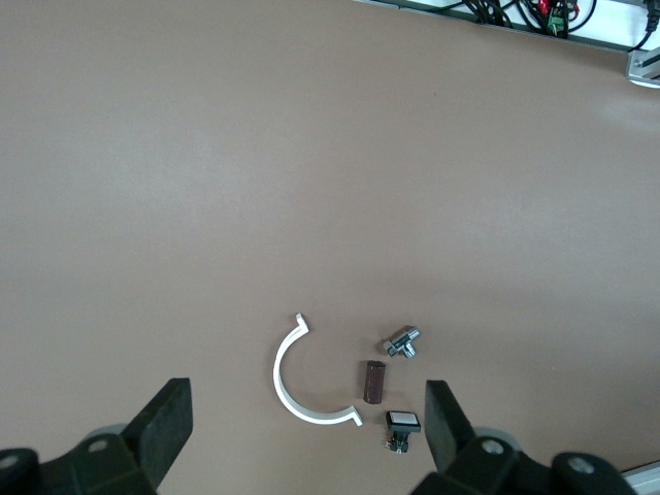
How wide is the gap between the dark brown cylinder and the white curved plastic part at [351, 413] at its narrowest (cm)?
1.9 cm.

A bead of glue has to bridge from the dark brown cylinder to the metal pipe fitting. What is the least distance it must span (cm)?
1.6 cm.

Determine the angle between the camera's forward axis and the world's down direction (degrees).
5°.

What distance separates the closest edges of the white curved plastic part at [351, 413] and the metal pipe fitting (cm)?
9.2 cm.

